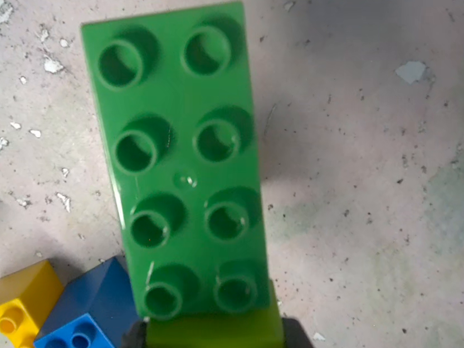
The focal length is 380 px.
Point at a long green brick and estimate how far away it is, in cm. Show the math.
Location: (169, 63)
Endpoints: (161, 13), (205, 312)
Span in pixels = sqrt((205 - 161)**2 + (312 - 13)**2) = 302 px
Physical span ~ 6.2 cm
Distance from the camera = focal length * physical span / span in pixels = 380 * 6.2 / 302 = 7.8 cm
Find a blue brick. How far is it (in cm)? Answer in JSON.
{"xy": [91, 319], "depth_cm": 16.2}
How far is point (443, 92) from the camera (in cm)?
17.0
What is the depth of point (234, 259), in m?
0.083
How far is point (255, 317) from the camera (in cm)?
8.6
